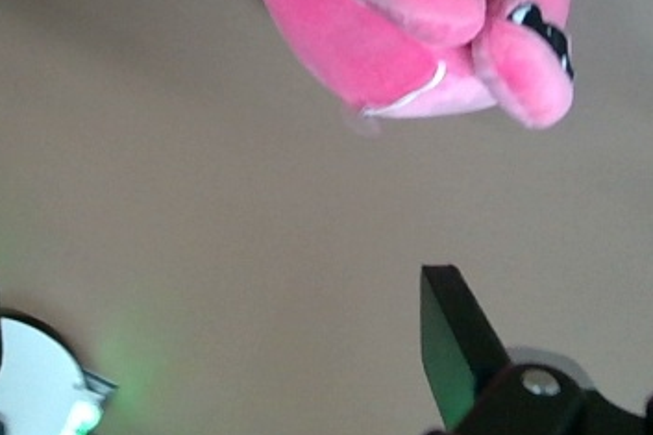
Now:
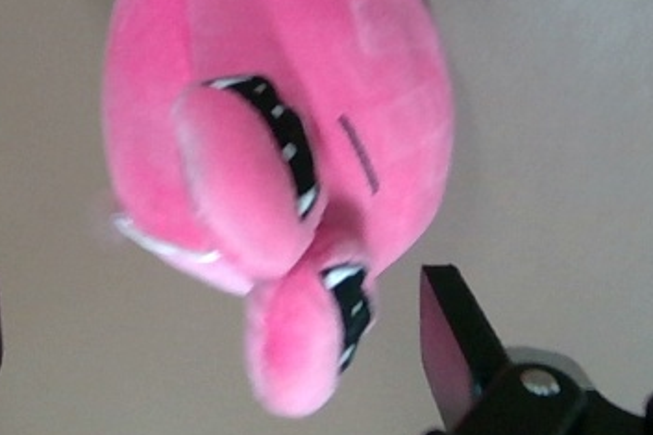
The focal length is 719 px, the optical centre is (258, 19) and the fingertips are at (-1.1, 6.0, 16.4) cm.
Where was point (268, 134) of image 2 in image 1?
out of view
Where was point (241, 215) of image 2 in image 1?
out of view
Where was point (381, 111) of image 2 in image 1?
out of view
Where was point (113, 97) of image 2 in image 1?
[303, 39]
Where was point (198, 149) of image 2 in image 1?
out of view
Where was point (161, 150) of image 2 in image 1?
[358, 40]
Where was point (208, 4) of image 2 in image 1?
out of view
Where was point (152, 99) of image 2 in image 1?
[329, 12]
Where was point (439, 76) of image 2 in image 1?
out of view
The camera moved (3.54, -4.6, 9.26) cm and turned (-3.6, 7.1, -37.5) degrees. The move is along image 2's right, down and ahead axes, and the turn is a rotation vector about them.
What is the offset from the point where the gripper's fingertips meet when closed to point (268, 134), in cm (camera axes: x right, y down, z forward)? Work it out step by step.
Match in image 1: out of view, so can't triangulate
Depth by eye ≈ 20.9 cm
Right of the camera = (x − centre x) × depth ÷ focal length = (268 − 258) × 20.9 ÷ 719 = 0.3 cm
Down from the camera = (y − centre y) × depth ÷ focal length = (134 − 19) × 20.9 ÷ 719 = 3.3 cm
From the fingertips = (right, down, depth) − fingertips = (0.3, 3.3, 20.9) − (-1.1, 6.0, 16.4) = (1.4, -2.7, 4.5) cm
If I closed now, would that point be between the fingertips? no
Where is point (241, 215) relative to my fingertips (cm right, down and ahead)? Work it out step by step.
Match in image 1: out of view, so can't triangulate
Depth by eye ≈ 20.0 cm
Right of the camera = (x − centre x) × depth ÷ focal length = (241 − 258) × 20.0 ÷ 719 = -0.5 cm
Down from the camera = (y − centre y) × depth ÷ focal length = (215 − 19) × 20.0 ÷ 719 = 5.5 cm
From the fingertips = (right, down, depth) − fingertips = (-0.5, 5.5, 20.0) − (-1.1, 6.0, 16.4) = (0.6, -0.5, 3.6) cm
If I closed now, would that point be between the fingertips? no
